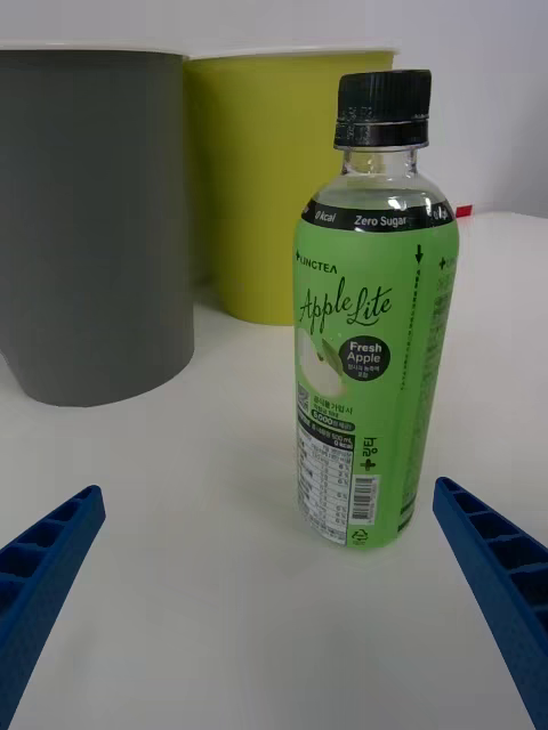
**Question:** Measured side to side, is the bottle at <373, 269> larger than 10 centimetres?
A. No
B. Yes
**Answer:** A

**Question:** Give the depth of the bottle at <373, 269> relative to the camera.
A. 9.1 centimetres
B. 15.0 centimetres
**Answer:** B

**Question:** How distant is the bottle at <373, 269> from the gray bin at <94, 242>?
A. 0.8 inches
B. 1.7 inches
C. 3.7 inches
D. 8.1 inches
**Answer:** D

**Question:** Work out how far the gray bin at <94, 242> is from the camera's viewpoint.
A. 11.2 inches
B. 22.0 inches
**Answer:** A

